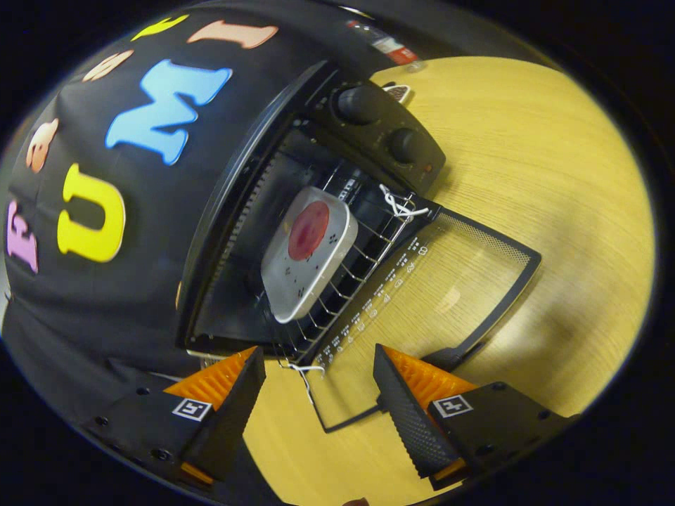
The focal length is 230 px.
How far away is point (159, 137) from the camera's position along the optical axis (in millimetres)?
367

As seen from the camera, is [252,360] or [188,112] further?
[188,112]

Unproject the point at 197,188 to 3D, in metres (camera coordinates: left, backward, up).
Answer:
(0.366, -0.491, 0.198)

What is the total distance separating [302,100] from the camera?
12.2 cm

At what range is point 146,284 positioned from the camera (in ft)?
1.613

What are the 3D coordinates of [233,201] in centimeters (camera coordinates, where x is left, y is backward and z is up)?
(7.2, -14.2, 4.2)

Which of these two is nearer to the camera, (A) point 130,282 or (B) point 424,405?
(B) point 424,405

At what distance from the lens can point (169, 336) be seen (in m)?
0.574

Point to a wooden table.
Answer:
[554,176]

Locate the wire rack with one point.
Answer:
(358,270)

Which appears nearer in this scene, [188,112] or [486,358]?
[486,358]

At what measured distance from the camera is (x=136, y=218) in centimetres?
42.2

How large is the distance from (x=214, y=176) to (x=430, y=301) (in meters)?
0.584

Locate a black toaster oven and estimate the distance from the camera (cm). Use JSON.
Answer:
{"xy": [259, 176], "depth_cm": 14.1}

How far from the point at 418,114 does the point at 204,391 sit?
1.469 ft

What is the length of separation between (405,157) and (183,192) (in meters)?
0.557

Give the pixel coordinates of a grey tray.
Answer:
(308,254)

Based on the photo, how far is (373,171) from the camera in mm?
181

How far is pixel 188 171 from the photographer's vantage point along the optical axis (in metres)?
0.457

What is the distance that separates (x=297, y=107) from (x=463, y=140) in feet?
0.709

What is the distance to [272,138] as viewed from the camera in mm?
132
